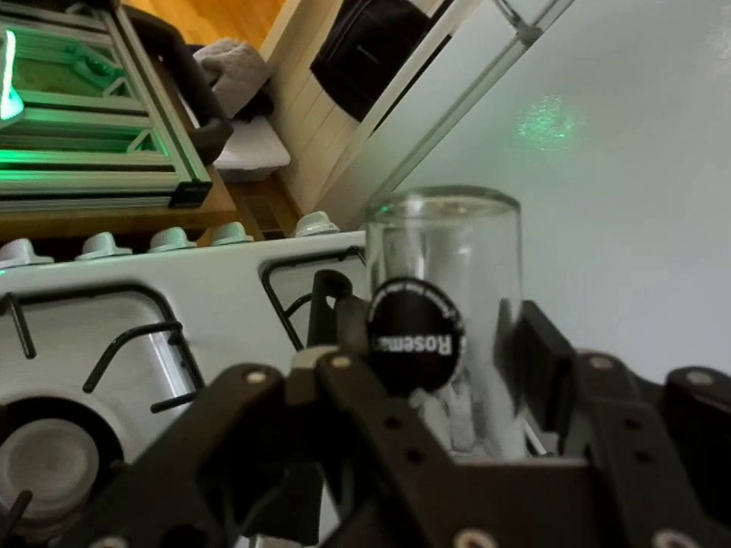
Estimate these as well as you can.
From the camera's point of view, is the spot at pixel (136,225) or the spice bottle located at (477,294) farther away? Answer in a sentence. Out of the spice bottle located at (477,294) and the spot at pixel (136,225), the one further from the camera is the spot at pixel (136,225).
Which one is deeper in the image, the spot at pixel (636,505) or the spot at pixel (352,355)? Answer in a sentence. Of the spot at pixel (352,355) and the spot at pixel (636,505), the one sitting further away is the spot at pixel (352,355).
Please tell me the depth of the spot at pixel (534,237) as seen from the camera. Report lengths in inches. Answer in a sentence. Seen from the camera, the spot at pixel (534,237) lies at a depth of 27.4 inches.
